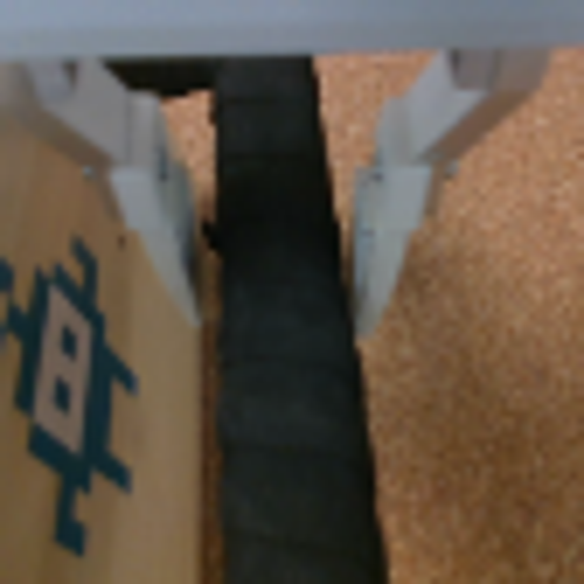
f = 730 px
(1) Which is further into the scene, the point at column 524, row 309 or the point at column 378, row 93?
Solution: point at column 378, row 93
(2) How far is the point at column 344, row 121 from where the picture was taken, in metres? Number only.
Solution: 0.393
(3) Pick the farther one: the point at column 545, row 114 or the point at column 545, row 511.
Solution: point at column 545, row 114
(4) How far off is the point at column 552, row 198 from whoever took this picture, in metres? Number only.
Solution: 0.352
